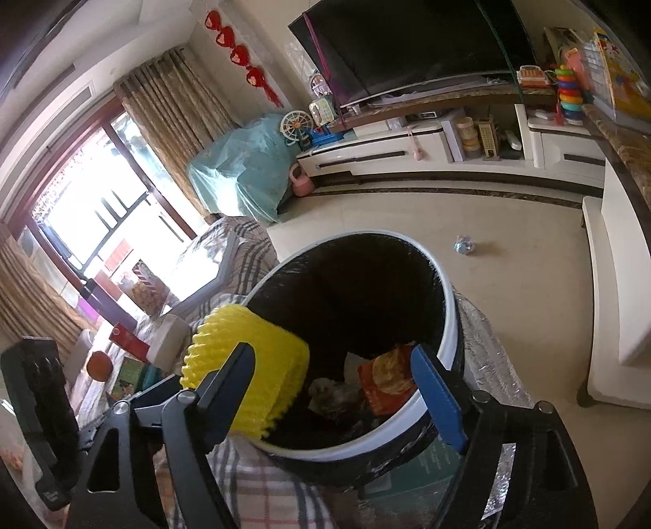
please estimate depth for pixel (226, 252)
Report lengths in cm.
41.3 centimetres

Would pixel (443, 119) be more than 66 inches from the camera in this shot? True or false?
false

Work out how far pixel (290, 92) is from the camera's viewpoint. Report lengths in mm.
1593 millimetres

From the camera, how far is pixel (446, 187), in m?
1.098 metres

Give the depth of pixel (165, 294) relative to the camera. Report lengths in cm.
51.6 centimetres

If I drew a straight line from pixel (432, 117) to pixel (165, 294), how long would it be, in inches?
51.8 inches

